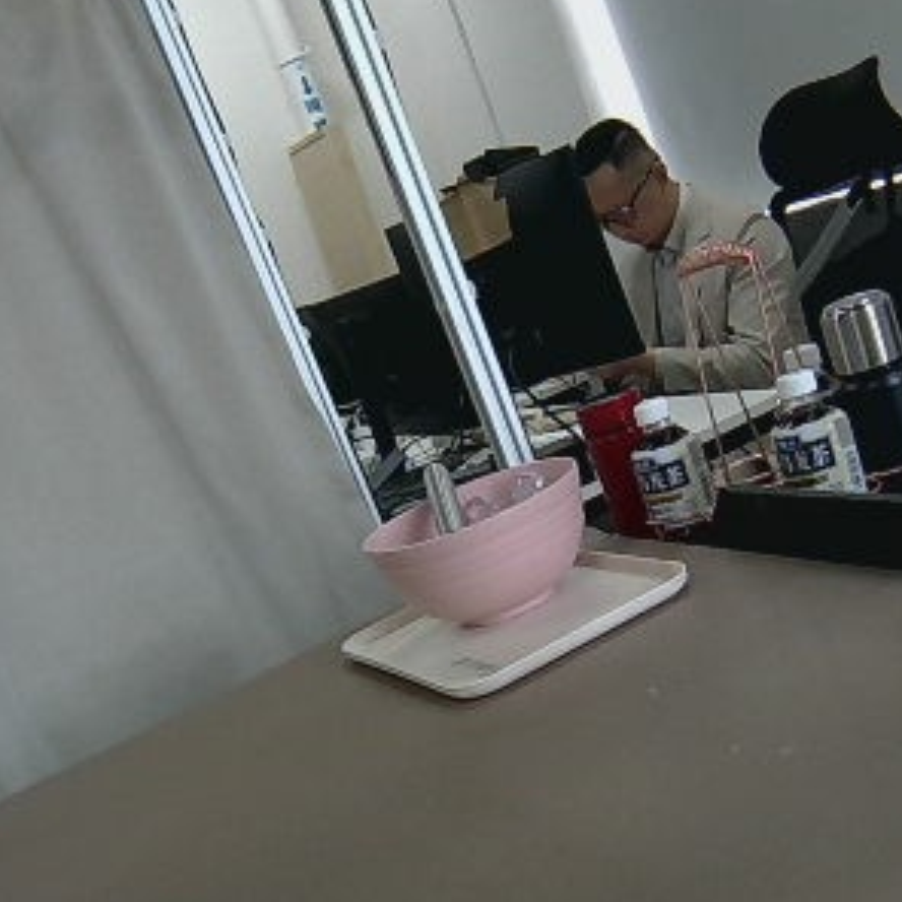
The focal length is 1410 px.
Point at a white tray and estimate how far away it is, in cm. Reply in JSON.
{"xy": [604, 589], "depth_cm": 115.0}
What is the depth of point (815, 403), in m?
1.122
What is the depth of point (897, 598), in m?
0.900
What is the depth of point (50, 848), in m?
1.074
